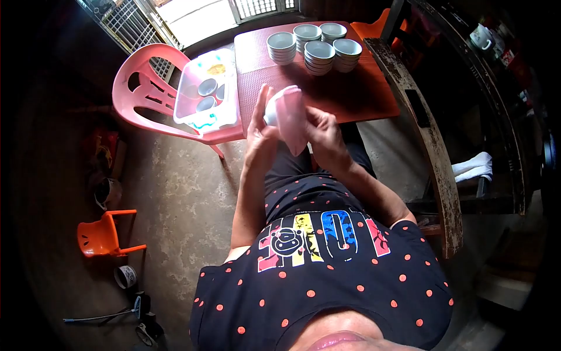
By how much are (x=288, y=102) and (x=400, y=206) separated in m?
0.296

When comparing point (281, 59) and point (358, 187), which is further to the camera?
point (281, 59)

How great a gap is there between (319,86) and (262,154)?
429 millimetres

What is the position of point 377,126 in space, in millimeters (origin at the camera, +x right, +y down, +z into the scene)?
(690, -344, 1115)

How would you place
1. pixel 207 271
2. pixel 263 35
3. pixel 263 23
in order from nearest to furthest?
pixel 207 271, pixel 263 35, pixel 263 23

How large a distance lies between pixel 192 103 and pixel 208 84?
12.1 cm

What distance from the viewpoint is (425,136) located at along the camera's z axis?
1.781ft

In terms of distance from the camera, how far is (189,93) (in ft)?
2.324

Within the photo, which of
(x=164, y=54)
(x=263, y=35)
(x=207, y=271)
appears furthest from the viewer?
(x=263, y=35)

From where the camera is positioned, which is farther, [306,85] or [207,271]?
[306,85]

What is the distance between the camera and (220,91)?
0.712 m

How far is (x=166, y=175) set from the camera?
120.9cm

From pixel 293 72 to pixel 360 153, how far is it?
1.268ft

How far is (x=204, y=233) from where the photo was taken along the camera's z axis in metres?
1.093

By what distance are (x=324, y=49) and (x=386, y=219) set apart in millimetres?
530

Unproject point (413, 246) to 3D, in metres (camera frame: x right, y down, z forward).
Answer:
(0.212, 0.115, 0.213)

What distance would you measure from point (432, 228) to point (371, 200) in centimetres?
60.8

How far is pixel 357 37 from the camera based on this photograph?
622 mm

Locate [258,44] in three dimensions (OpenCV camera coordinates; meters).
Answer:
(-0.098, -0.579, 0.642)

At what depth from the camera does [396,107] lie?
553 millimetres

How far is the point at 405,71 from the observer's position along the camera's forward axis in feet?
1.926

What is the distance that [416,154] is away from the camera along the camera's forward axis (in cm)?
110.8

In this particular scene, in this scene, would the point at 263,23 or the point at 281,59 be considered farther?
the point at 263,23
